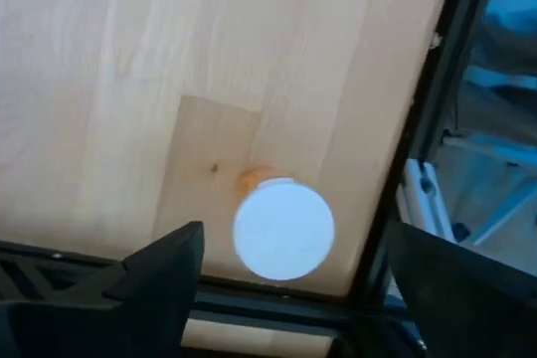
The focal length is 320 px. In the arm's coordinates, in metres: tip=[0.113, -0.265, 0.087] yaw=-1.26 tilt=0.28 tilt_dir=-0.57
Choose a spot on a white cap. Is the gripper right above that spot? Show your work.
White cap: at (283, 219)
Going straight down, the gripper lands at: (270, 212)
Gap right in the image ≈ 0.006 m
Gap up in the image ≈ -0.004 m
Image right, in the arm's axes = (cos(yaw), sin(yaw)) = (cos(-1.26), sin(-1.26)) = (0.306, -0.952)
Image up, in the arm's axes = (-sin(yaw), cos(yaw)) = (0.952, 0.306)
Move = gap right × image right + gap up × image up = 0.006 × (0.306, -0.952) + (-0.004) × (0.952, 0.306) = (-0.002, -0.007) m
New position = tip + move = (0.113, -0.265) + (-0.002, -0.007) = (0.111, -0.272) m
Distance to move = √((-0.002)² + (-0.007)²) = 0.007 m
Lined up (within 0.02 m)? 0.007 < 0.02, so yes
